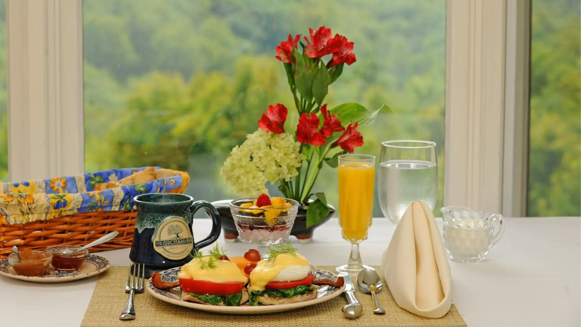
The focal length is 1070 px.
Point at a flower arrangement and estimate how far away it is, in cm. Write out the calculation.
Position in the image: (310, 129)
Edge pixels: (262, 193), (339, 36)
Size in the image = √((339 − 262)² + (193 − 36)²) = 175 px
True size ≈ 27.8 cm
Depth = focal length × true size / size in the image = 1070 × 27.8 / 175 = 170.0 cm
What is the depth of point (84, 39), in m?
2.133
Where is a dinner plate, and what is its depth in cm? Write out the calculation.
Position in the image: (246, 307)
Edge pixels: (147, 288), (337, 296)
Size in the image = √((337 − 147)² + (296 − 288)²) = 190 px
True size ≈ 25.0 cm
Depth = focal length × true size / size in the image = 1070 × 25.0 / 190 = 140.8 cm
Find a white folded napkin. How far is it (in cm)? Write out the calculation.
Position in the image: (418, 264)
Edge pixels: (411, 203), (425, 317)
Size in the image = √((425 − 411)² + (317 − 203)²) = 115 px
True size ≈ 15.5 cm
Depth = focal length × true size / size in the image = 1070 × 15.5 / 115 = 144.2 cm
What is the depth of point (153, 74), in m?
2.153
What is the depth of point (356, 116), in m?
1.761
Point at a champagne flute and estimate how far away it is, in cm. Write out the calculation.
Position in the image: (355, 204)
Edge pixels: (352, 273), (356, 155)
Size in the image = √((356 − 352)² + (273 − 155)²) = 118 px
True size ≈ 17.6 cm
Depth = focal length × true size / size in the image = 1070 × 17.6 / 118 = 159.6 cm
